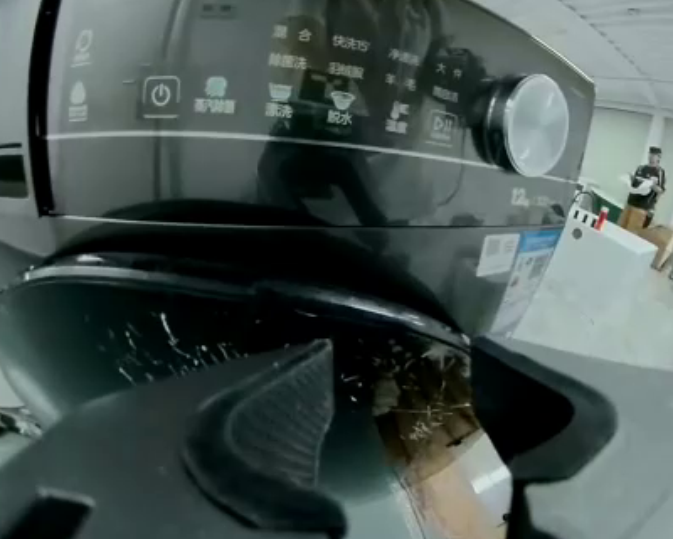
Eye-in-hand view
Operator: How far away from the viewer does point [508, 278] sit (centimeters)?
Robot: Its depth is about 18.5 centimeters.
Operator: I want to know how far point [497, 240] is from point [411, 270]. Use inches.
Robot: ~2.8 inches
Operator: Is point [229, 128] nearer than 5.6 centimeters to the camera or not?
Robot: no
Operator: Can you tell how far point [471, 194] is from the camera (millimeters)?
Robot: Roughly 139 millimeters.
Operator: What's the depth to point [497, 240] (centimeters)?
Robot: About 16.1 centimeters from the camera.
